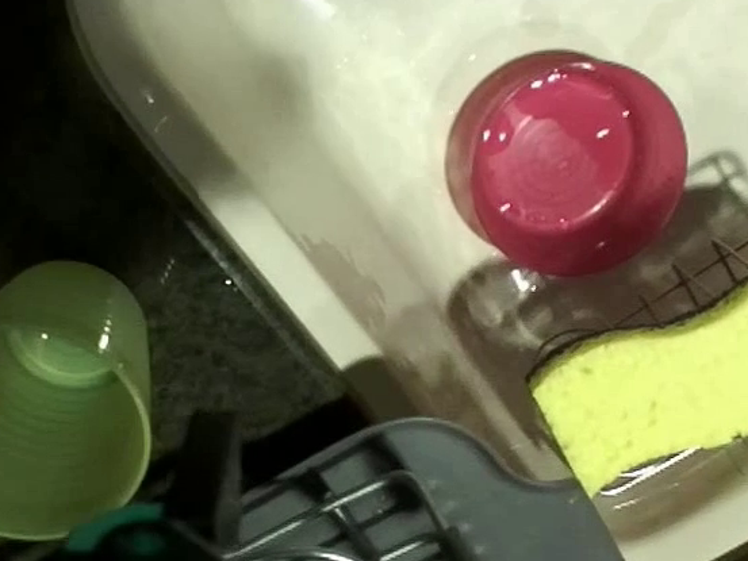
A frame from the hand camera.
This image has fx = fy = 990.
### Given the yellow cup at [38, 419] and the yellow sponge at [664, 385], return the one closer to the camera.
yellow cup

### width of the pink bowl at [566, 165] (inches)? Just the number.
5.2

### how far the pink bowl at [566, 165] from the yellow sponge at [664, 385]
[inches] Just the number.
6.7

